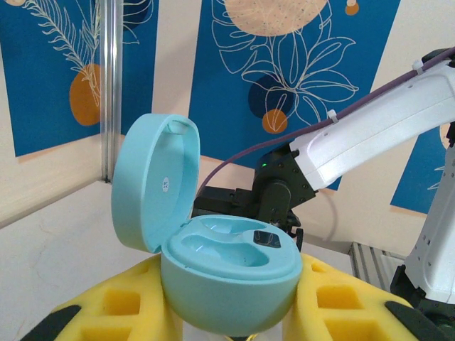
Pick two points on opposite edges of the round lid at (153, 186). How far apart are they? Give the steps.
Real span: about 3.8 cm
Edge pixels: (143, 250), (166, 114)
Span in the image = sqrt((166 - 143)^2 + (250 - 114)^2) = 138 px
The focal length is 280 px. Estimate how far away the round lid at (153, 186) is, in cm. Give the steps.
Depth = focal length * real span / span in the image = 280 * 3.8 / 138 = 7.7 cm
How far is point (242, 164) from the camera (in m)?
0.75
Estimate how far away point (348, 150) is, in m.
0.30
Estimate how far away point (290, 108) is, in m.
0.67
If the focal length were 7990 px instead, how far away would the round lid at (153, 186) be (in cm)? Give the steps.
Depth = focal length * real span / span in the image = 7990 * 3.8 / 138 = 220.0 cm
